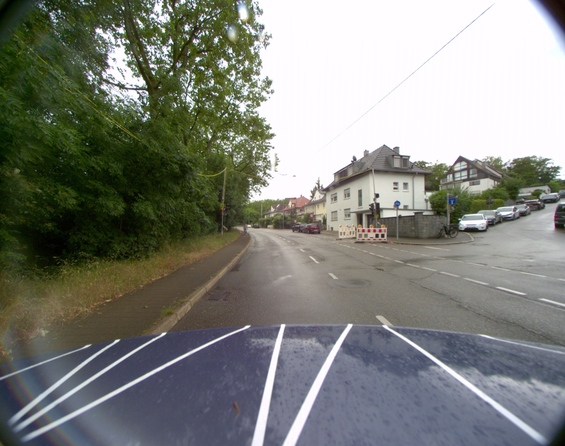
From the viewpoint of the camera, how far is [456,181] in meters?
52.4

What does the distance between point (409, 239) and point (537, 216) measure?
23.3 m

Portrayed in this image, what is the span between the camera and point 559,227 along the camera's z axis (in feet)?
53.3

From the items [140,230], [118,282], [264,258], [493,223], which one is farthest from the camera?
[493,223]

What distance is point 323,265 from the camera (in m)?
7.76

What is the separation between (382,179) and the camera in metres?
24.2

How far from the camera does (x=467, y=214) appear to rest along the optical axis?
2057 cm

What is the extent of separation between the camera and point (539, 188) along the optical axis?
56.9 m

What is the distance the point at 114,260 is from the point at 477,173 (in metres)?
69.1

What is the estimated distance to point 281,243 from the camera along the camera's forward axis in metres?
16.6

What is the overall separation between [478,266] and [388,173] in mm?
20117

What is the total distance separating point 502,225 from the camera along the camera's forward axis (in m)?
20.1

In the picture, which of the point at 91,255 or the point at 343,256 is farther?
the point at 343,256

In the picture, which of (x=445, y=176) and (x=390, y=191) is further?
(x=445, y=176)

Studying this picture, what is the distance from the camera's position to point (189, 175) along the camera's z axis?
5734mm

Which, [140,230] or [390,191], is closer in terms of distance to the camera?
[140,230]

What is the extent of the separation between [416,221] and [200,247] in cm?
1457

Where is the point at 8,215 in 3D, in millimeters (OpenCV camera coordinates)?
(-4674, -160, 3372)

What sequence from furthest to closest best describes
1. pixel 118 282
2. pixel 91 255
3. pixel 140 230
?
1. pixel 140 230
2. pixel 91 255
3. pixel 118 282

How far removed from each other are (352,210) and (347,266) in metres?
21.7

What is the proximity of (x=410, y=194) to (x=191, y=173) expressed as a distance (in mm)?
26866

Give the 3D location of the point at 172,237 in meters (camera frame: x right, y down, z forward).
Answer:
(-5.39, 0.60, 9.58)

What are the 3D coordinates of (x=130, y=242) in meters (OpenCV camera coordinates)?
(-5.14, 0.57, 6.63)
